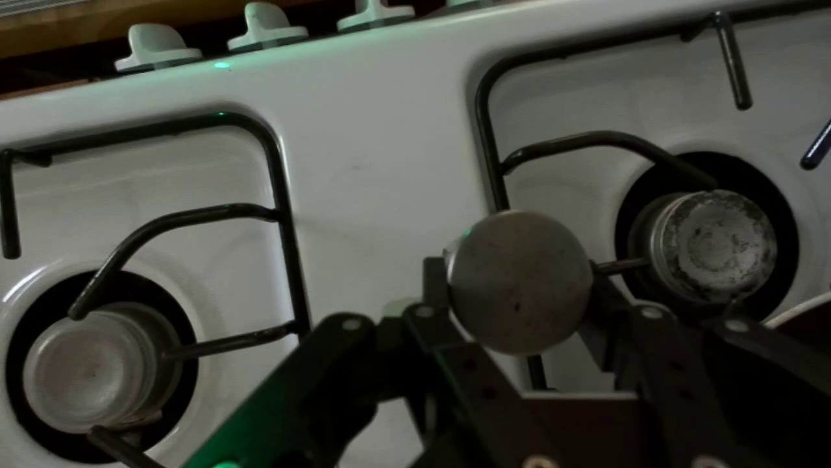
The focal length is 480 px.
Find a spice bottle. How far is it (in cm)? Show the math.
Position in the image: (528, 279)
Endpoints: (487, 217), (552, 347)
Apparent span = sqrt((552 - 487)**2 + (347 - 217)**2) = 145 px
Real span ~ 4.3 cm
Distance from the camera = focal length * real span / apparent span = 480 * 4.3 / 145 = 14.2 cm
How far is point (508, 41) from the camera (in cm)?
24.4
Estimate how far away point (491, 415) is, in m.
0.080
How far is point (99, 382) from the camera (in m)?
0.240
